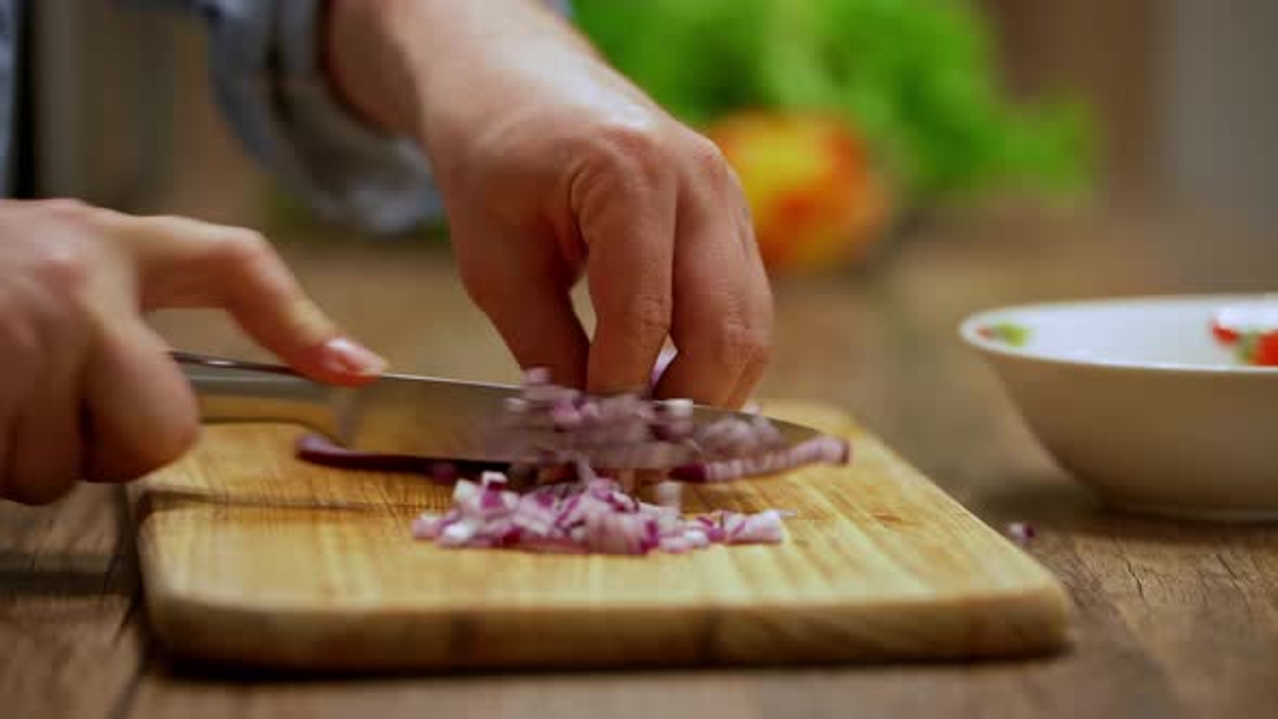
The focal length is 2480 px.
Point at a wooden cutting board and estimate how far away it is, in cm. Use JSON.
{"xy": [520, 607], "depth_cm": 66.9}
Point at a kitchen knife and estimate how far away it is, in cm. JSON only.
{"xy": [388, 412], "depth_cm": 81.4}
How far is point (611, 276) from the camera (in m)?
0.787
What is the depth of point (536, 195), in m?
0.812
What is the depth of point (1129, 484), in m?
0.842
